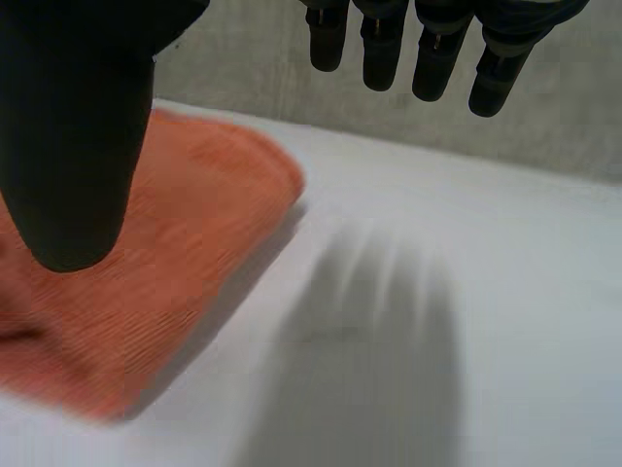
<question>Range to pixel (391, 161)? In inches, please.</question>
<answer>20.9</answer>
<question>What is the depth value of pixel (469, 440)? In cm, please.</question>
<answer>16.2</answer>
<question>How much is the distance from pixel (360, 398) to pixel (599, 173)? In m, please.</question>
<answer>0.600</answer>
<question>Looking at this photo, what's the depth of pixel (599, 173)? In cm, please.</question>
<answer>57.6</answer>
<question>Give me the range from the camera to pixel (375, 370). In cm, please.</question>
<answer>19.4</answer>
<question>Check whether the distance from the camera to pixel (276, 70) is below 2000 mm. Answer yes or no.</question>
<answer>yes</answer>
